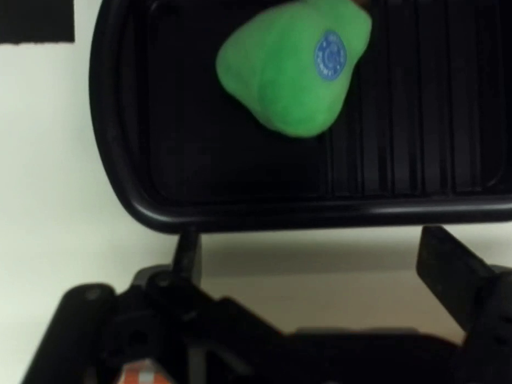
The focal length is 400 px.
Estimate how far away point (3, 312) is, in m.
0.251
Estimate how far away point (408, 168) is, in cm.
23.5
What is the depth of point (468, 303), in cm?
12.7
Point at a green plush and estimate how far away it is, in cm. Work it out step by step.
Position in the image: (290, 54)
Edges: (257, 15), (345, 96)
Size in pixels = sqrt((345 - 257)^2 + (96 - 15)^2) = 120 px
Real size: about 5.9 cm
Distance = focal length * real size / size in pixels = 400 * 5.9 / 120 = 19.7 cm
